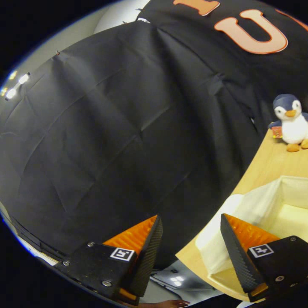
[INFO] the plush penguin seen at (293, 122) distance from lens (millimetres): 271
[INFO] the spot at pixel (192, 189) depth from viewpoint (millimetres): 817
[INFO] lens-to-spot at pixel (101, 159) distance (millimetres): 650
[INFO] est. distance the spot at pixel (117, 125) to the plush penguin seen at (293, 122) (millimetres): 724
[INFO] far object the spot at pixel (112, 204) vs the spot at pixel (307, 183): spot at pixel (112, 204)
